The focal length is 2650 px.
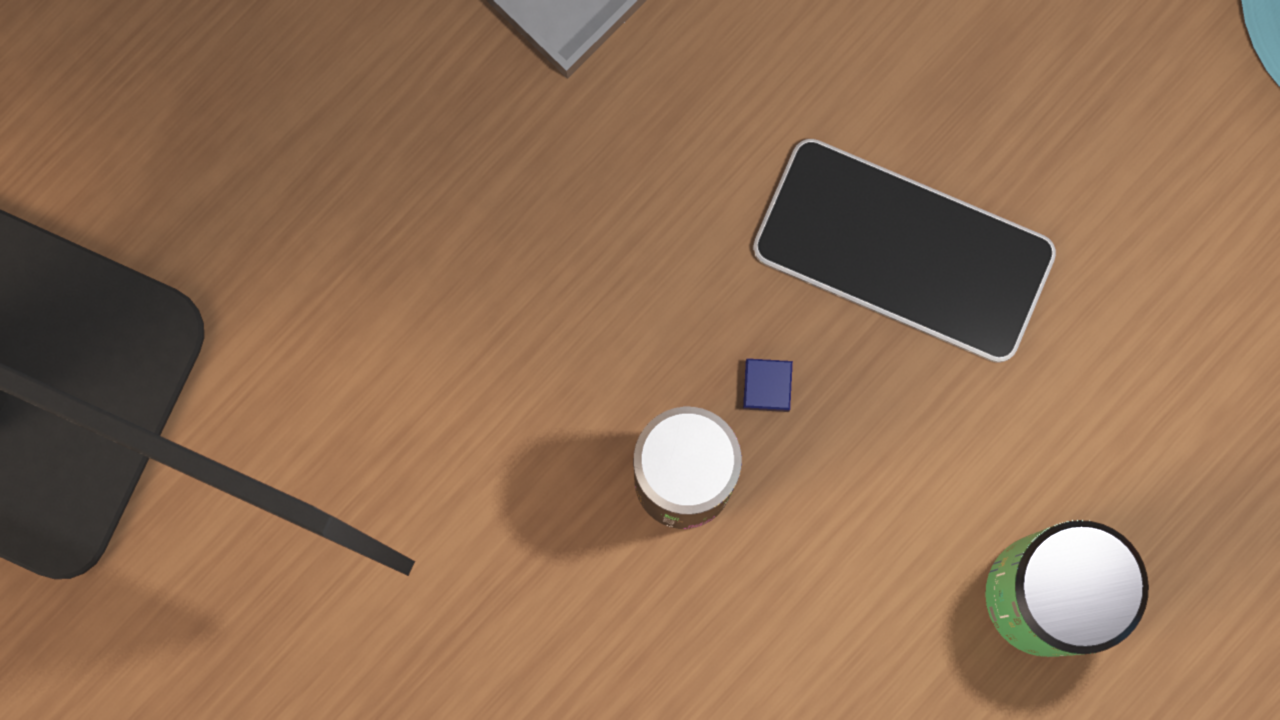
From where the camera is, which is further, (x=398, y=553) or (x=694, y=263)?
(x=694, y=263)

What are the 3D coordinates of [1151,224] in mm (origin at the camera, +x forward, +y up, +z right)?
(1449, 74, 280)

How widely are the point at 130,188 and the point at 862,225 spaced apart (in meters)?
0.401

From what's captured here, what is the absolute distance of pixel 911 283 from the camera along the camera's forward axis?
56.56 inches

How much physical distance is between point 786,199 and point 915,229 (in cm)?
7.2

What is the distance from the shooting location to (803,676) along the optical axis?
141.9 centimetres

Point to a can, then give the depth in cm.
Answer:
(686, 467), 129.8 cm

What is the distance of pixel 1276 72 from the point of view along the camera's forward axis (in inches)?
56.70

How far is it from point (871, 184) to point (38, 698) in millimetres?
527

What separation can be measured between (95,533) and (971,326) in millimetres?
484

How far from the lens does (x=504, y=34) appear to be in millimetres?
1462

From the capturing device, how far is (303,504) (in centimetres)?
94.1

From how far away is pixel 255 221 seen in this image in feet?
4.755

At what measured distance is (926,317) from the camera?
4.706 feet

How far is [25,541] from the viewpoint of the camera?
141.8cm

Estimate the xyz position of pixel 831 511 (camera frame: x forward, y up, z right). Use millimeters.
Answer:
(1430, -82, 103)
